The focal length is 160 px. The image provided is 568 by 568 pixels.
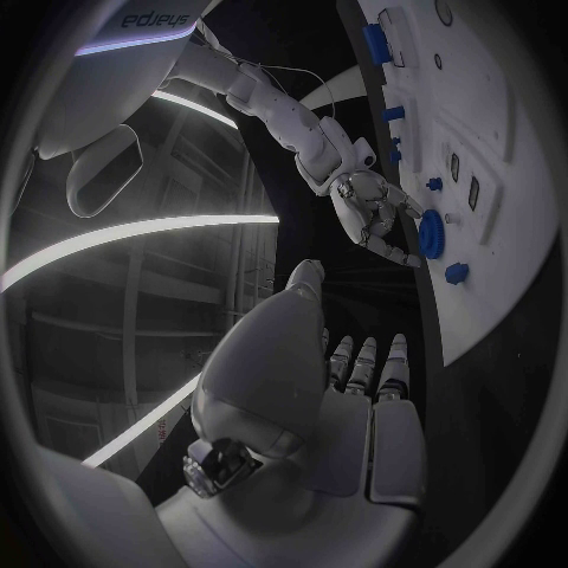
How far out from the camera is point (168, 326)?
1855 millimetres

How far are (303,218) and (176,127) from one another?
7.287 ft

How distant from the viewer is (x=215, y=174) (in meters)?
2.279

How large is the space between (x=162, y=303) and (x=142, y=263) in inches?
20.15

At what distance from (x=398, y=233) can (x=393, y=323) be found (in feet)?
1.651

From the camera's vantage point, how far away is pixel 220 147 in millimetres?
2314

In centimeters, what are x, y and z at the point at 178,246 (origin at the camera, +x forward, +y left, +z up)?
(191.4, 149.9, 41.4)

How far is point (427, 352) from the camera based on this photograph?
247mm

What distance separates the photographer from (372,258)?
3.386 ft

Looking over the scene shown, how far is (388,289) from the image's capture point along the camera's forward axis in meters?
0.882

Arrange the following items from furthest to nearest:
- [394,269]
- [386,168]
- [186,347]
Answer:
[186,347], [394,269], [386,168]

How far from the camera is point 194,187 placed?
200.7 centimetres

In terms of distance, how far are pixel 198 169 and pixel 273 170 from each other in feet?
5.040

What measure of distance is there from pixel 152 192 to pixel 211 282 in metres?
1.306

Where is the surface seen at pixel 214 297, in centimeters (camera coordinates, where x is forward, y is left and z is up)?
(202.5, 96.0, -14.3)

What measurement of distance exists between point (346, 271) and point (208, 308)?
2.021 meters

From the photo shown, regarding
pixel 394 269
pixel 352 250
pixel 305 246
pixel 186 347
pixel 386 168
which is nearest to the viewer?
pixel 386 168

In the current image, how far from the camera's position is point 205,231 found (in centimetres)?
219.8

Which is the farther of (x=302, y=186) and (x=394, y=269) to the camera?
(x=302, y=186)

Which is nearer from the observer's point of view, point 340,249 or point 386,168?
point 386,168

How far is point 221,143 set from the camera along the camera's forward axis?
7.622ft

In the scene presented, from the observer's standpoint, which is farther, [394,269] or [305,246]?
[305,246]

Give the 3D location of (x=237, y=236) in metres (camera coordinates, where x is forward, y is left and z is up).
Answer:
(2.109, 0.677, 0.526)
